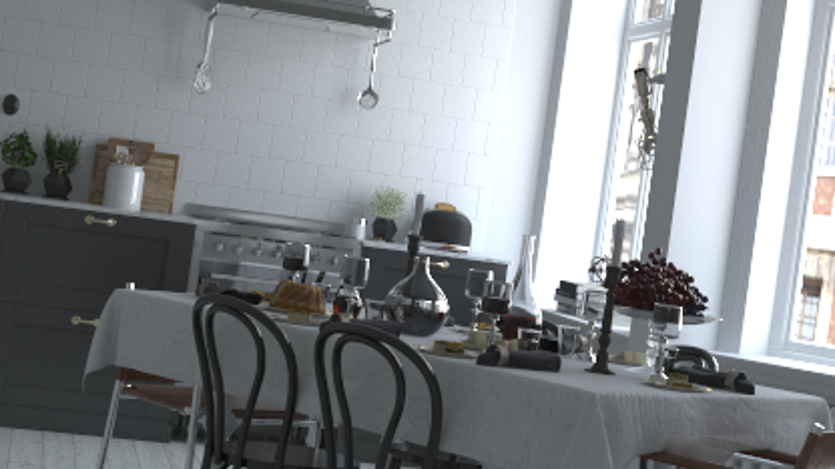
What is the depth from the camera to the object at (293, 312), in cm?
568.6
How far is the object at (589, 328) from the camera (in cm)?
531.2
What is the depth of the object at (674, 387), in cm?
477.3
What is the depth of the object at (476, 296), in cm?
572.0
